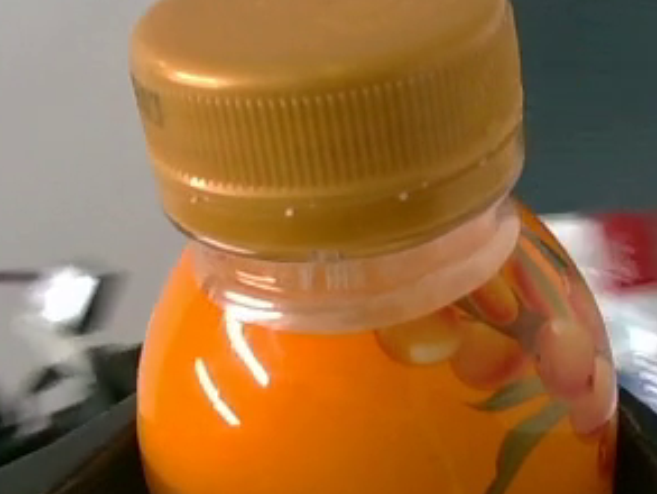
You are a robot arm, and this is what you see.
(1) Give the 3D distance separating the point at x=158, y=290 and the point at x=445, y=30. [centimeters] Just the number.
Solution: 81
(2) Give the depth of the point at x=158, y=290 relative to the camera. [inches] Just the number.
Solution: 34
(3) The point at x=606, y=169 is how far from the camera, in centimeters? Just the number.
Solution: 29
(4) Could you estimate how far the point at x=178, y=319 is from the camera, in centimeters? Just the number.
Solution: 10
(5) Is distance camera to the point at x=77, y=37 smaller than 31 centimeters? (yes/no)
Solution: no
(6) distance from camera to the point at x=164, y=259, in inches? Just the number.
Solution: 34
